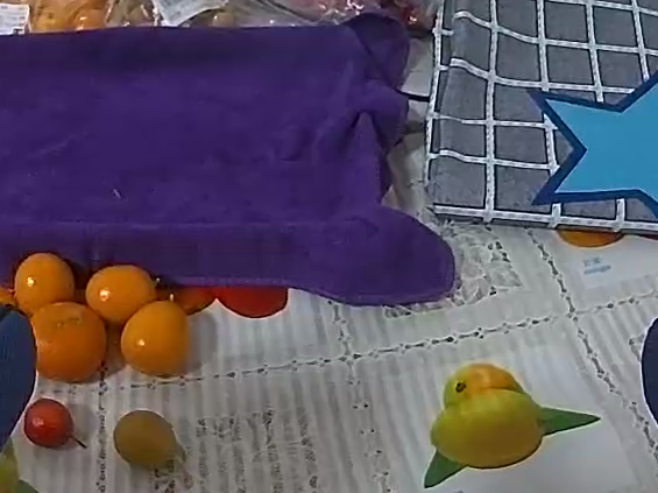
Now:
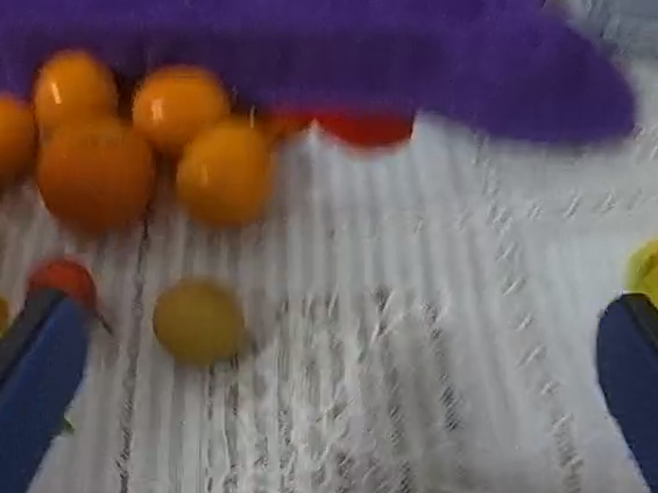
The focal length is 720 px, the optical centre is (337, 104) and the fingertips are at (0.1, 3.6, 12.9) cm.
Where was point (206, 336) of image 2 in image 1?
[149, 448]
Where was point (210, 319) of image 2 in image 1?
[151, 437]
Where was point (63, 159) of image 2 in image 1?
[40, 331]
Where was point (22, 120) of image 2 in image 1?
[6, 301]
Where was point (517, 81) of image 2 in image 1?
[357, 264]
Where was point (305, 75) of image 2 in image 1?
[207, 264]
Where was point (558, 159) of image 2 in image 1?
[394, 314]
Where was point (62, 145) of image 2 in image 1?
[39, 321]
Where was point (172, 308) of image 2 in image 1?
[124, 430]
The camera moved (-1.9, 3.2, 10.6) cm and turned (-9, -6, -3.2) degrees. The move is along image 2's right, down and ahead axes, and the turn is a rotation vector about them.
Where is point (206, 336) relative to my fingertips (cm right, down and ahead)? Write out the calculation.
Same point in image 1: (149, 448)
Lens distortion: too large to triangulate
Depth ~ 19.7 cm
Right of the camera ~ -3.8 cm
Down from the camera ~ 6.6 cm
Offset = (right, down, depth) - fingertips = (-3.8, 6.6, 19.7) - (0.1, 3.6, 12.9) = (-3.9, 3.0, 6.8) cm
Between the fingers? no
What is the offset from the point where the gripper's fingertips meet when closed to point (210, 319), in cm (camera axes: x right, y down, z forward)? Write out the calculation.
Same point in image 1: (151, 437)
Lens distortion: too large to triangulate
Depth ~ 19.8 cm
Right of the camera ~ -3.6 cm
Down from the camera ~ 6.2 cm
Offset = (right, down, depth) - fingertips = (-3.6, 6.2, 19.8) - (0.1, 3.6, 12.9) = (-3.7, 2.6, 6.9) cm
Between the fingers? no
